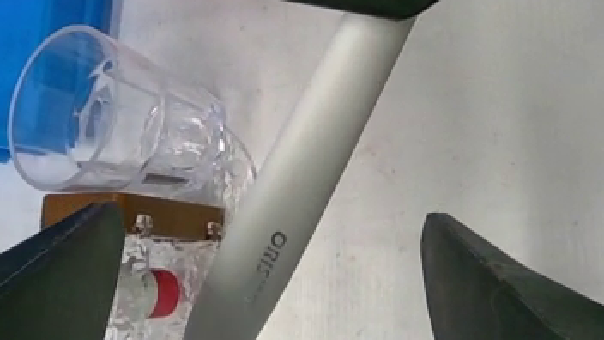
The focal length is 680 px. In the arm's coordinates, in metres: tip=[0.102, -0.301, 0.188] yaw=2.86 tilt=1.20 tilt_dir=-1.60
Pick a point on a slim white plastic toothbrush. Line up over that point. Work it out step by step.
Slim white plastic toothbrush: at (263, 246)
Where the gripper would land: (506, 269)
Error right in the image ≈ 0.016 m, after correcting for the viewing angle (in raw pixels, the point is left of the landing spot)
Error up in the image ≈ -0.008 m, after correcting for the viewing angle (in raw pixels, the point is above the landing spot)
Image right, in the arm's axes = (cos(yaw), sin(yaw)) = (cos(2.86), sin(2.86)) = (-0.961, 0.278)
Image up, in the arm's axes = (-sin(yaw), cos(yaw)) = (-0.278, -0.961)
Move = error right × image right + error up × image up = 0.016 × (-0.961, 0.278) + (-0.008) × (-0.278, -0.961) = (-0.013, 0.012) m
Goal = tip + move = (0.102, -0.301) + (-0.013, 0.012) = (0.089, -0.289) m
Distance to move = √((-0.013)² + 0.012²) = 0.018 m
Lined up to begin with (within 0.02 m)? 0.018 < 0.02, so yes
